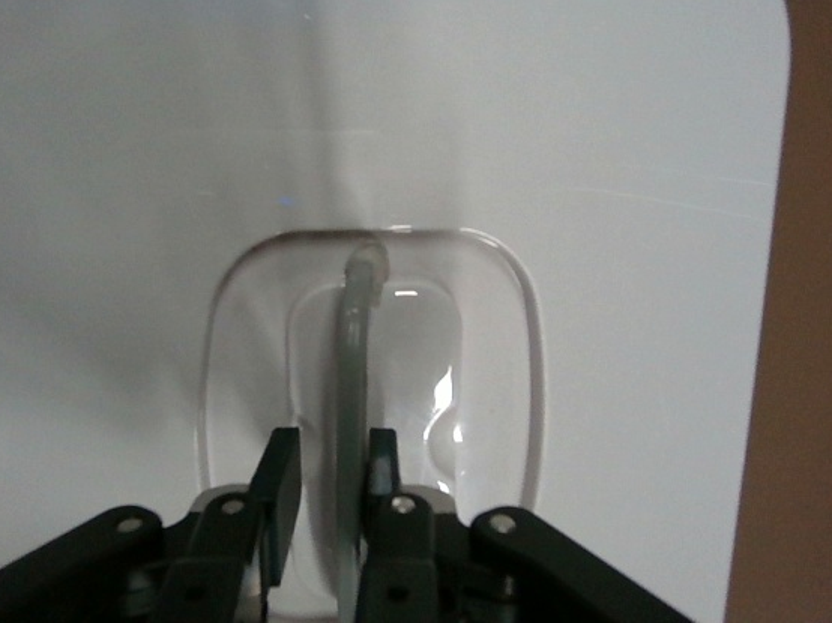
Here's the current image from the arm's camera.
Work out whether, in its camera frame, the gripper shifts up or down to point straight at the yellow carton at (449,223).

Not in this picture.

